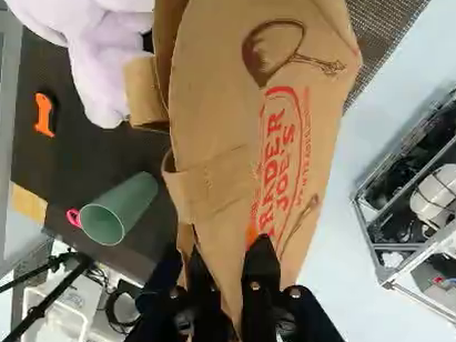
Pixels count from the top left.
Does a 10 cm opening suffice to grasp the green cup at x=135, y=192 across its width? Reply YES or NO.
YES
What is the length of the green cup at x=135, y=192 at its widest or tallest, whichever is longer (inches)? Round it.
I'd say 7 in.
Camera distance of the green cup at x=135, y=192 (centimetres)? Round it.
The camera is 54 cm from the green cup at x=135, y=192.
